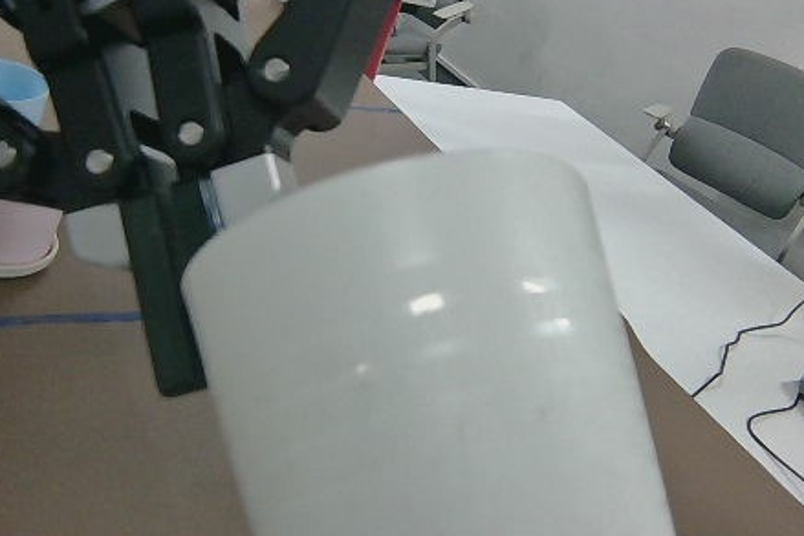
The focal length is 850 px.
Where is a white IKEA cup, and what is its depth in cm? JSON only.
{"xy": [425, 388], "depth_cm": 11.3}
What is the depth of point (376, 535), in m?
0.113
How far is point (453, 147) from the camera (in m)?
1.388
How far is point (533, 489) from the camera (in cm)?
11.3
